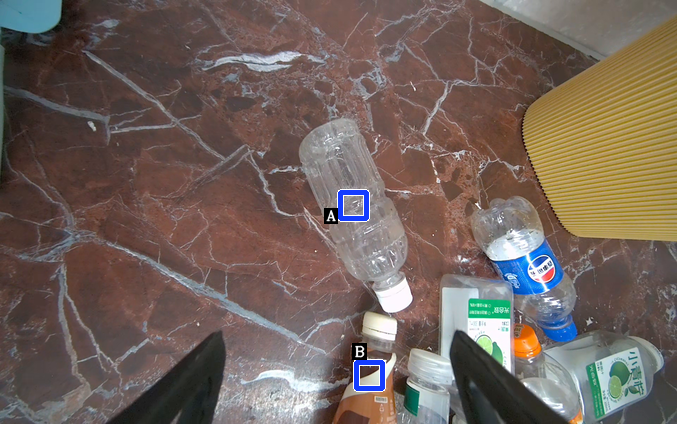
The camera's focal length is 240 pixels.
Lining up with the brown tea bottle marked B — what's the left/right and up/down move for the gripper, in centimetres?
3.0 centimeters to the right; 12.2 centimeters down.
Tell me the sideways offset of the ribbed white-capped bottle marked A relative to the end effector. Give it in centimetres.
1.6 centimeters to the right.
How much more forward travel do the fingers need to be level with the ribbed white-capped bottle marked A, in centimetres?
Roughly 11.6 centimeters.
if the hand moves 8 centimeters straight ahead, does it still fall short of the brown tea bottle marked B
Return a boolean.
False
